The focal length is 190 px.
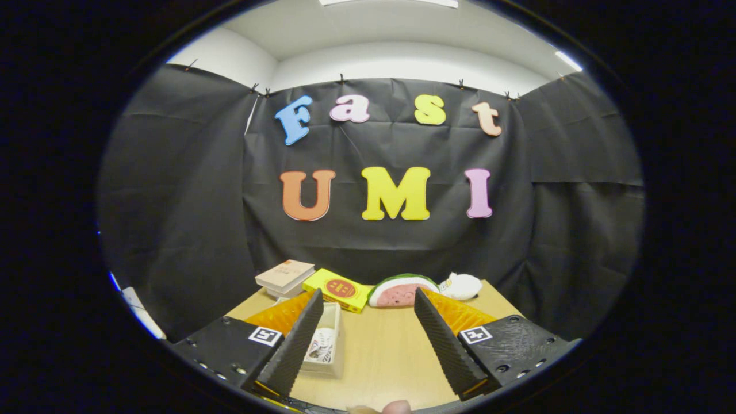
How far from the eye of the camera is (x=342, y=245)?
1008 mm

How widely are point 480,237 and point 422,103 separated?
0.999 meters

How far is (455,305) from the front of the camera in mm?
104

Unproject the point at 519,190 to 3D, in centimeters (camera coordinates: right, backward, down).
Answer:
(92.4, -89.3, -15.3)

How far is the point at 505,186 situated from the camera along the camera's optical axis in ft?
3.007

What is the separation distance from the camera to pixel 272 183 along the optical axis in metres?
1.022

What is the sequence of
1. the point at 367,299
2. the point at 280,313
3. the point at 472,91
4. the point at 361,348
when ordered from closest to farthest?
1. the point at 280,313
2. the point at 361,348
3. the point at 367,299
4. the point at 472,91

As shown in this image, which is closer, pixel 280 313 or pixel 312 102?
pixel 280 313

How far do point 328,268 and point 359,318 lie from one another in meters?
0.472

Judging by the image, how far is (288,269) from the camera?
2.517 ft

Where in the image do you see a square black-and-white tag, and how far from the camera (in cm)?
[475, 334], 5.9 cm

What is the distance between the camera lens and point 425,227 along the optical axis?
974mm

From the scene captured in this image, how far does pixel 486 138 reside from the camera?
0.919 metres

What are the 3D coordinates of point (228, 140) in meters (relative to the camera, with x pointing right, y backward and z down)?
(-0.903, -0.796, -0.504)

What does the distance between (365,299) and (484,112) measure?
1424 mm

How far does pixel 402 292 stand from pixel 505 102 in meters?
1.591

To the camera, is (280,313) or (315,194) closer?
(280,313)

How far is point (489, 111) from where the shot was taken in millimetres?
894
